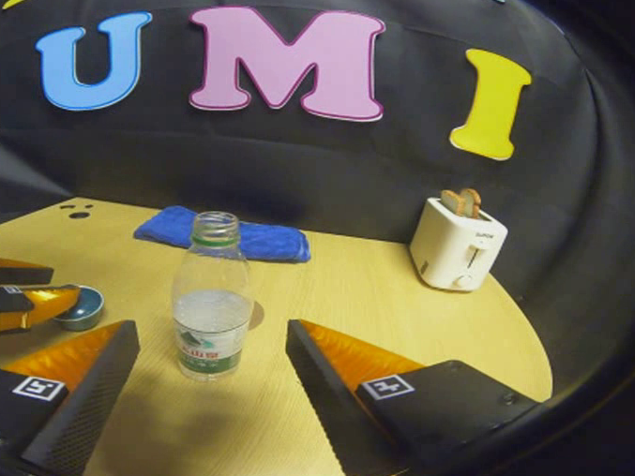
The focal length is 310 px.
Which of these two is further from the camera: the spot at pixel [224, 76], the spot at pixel [325, 236]?
Answer: The spot at pixel [325, 236]
How far are the spot at pixel [407, 113] and the spot at pixel [117, 20] from each other?
Answer: About 75 centimetres
What is the Euclidean distance between the spot at pixel [224, 76] and the spot at pixel [325, 236]?
Answer: About 49 centimetres
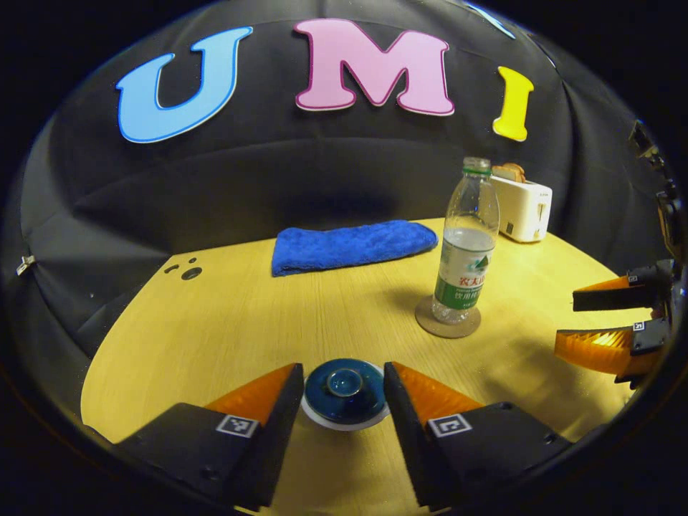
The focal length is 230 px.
Which of these two is further from the camera: the spot at pixel [427, 297], the teacup lid near [345, 388]?
Answer: The spot at pixel [427, 297]
How far are the spot at pixel [268, 236] and the teacup lid near [345, 388] from each other?
Answer: About 48 centimetres
What is the Euclidean distance between the spot at pixel [466, 330] and the spot at pixel [172, 306]?
Answer: About 49 centimetres
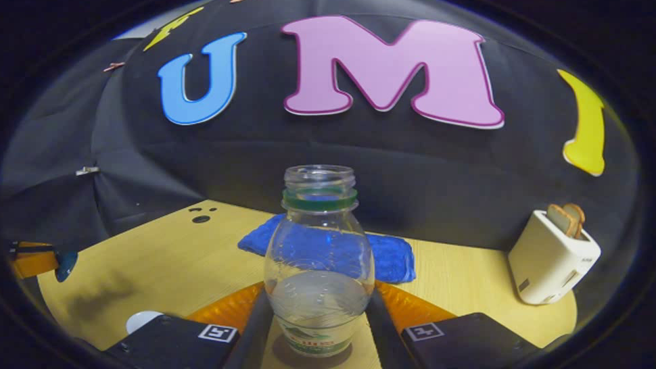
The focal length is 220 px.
Which of these two is further from the camera: the spot at pixel [483, 316], the spot at pixel [147, 180]?
Answer: The spot at pixel [147, 180]
How far are the spot at pixel [160, 180] and the spot at pixel [220, 326] from each other?
Answer: About 77 centimetres
What is the Euclidean distance between the spot at pixel [207, 338] and the spot at pixel [452, 321]?
Answer: About 11 centimetres
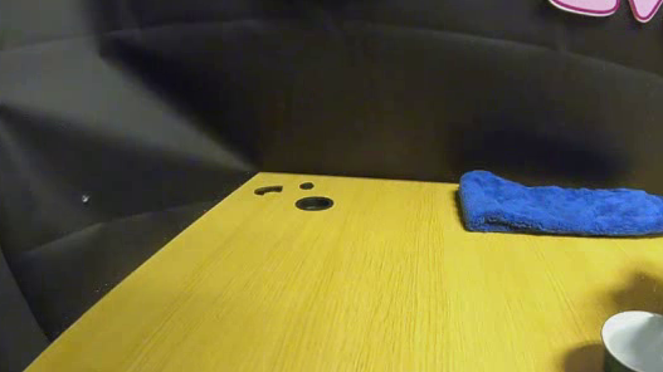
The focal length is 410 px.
Which of these two is further from the camera: the spot at pixel [254, 197], the spot at pixel [351, 358]?
Answer: The spot at pixel [254, 197]
How far are the spot at pixel [635, 370] and the spot at pixel [351, 358] from each other?
Answer: About 19 centimetres
What is the Euclidean distance between the spot at pixel [508, 1] and the spot at pixel [337, 180]?
Answer: About 42 centimetres
